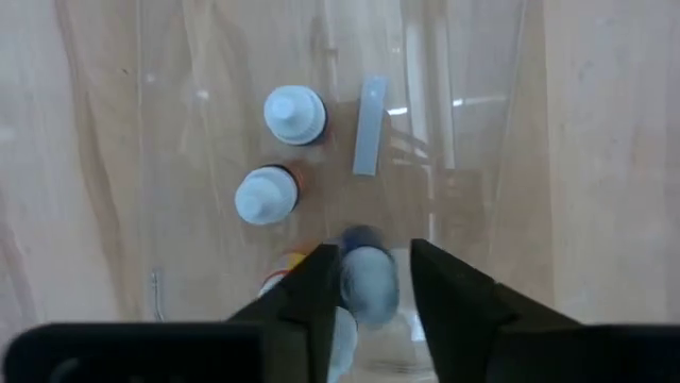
How wide does the bottle at (295, 117) measure, in cm? Roughly is fine.
2

Estimate the distance from the camera to the bottle at (295, 117). Answer in cm. Roughly is fine.
10

